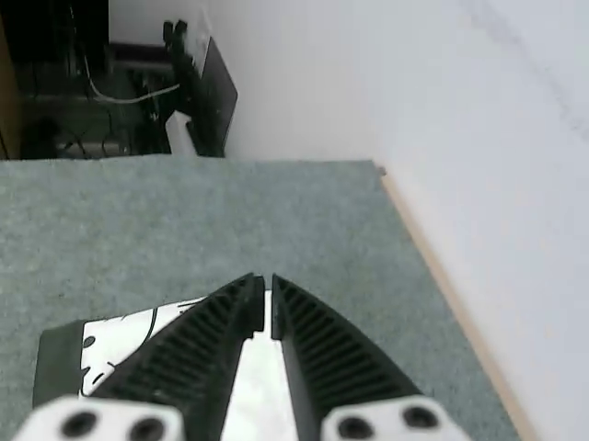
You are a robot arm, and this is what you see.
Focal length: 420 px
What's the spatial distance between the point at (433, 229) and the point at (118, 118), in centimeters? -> 137.3
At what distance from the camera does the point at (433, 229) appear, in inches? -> 20.3
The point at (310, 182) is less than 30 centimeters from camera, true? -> nope
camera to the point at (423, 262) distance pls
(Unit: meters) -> 0.498
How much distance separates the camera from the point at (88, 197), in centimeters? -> 43.0
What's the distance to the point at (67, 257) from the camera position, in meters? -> 0.390
